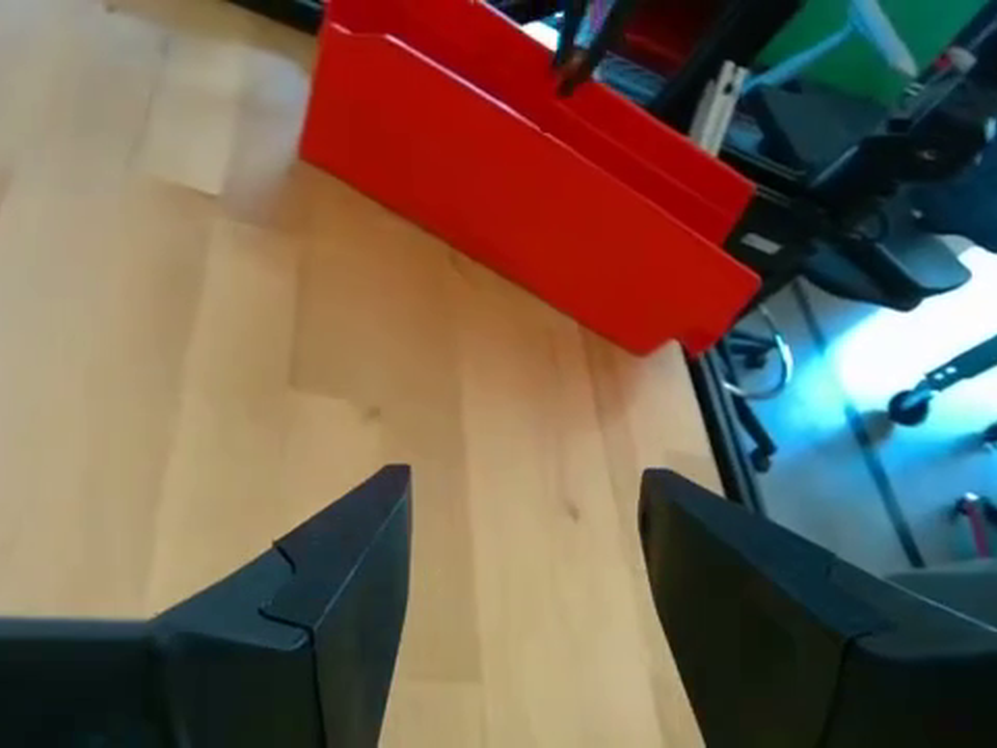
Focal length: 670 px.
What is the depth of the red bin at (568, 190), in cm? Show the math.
Real size ≈ 27.9 cm
Opposite edges: (320, 37), (752, 294)
Size in pixels = √((752 - 320)² + (294 - 37)²) = 503 px
Depth = focal length × real size / size in pixels = 670 × 27.9 / 503 = 37.2 cm
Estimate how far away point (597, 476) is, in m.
0.38
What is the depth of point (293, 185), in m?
0.39
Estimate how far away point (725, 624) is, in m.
0.08
